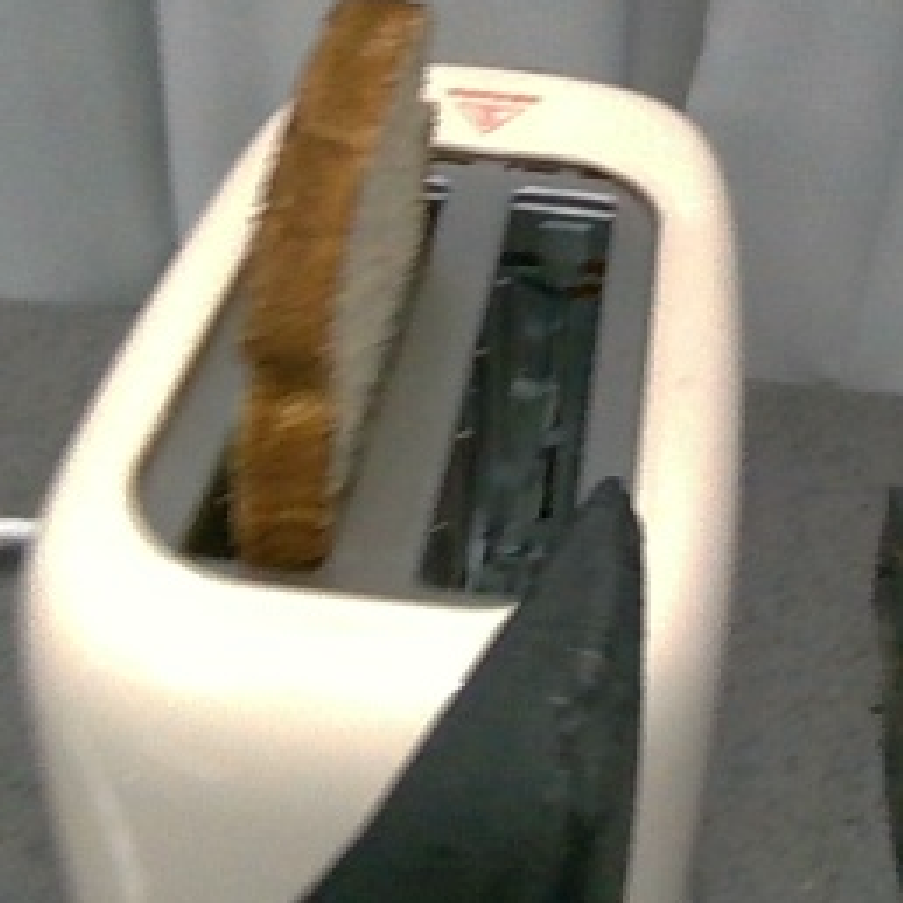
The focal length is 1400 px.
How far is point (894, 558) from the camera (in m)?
0.095
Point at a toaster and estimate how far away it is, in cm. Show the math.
Location: (232, 715)
Edges: (26, 571), (730, 581)
Size in pixels = √((730 − 26)² + (581 − 571)²) = 704 px
Actual size ≈ 12.1 cm
Distance from the camera = focal length × actual size / size in pixels = 1400 × 12.1 / 704 = 24.1 cm
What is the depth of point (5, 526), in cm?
42.1
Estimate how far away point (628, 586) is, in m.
0.086
